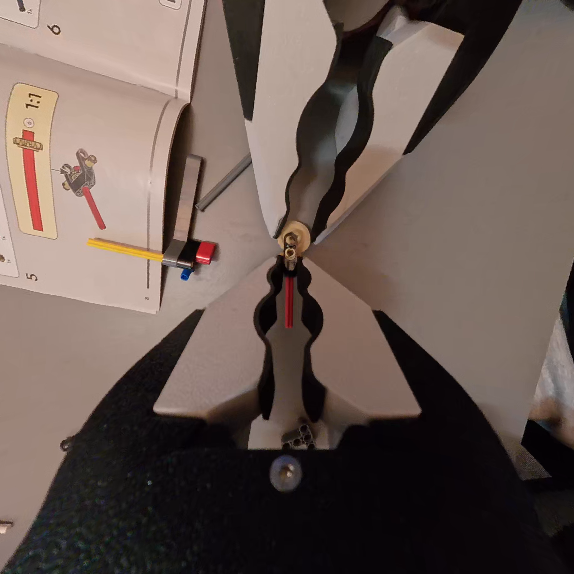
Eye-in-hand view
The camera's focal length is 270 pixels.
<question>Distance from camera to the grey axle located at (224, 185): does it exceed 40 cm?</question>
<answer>no</answer>
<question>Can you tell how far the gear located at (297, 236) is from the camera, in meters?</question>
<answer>around 0.163 m</answer>
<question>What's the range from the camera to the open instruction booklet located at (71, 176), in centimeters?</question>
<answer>around 13.8 cm</answer>
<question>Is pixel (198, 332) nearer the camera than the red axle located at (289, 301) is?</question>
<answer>yes</answer>
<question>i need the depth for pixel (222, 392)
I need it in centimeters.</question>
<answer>around 6.9 cm</answer>
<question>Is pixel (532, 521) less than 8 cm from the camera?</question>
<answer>yes</answer>
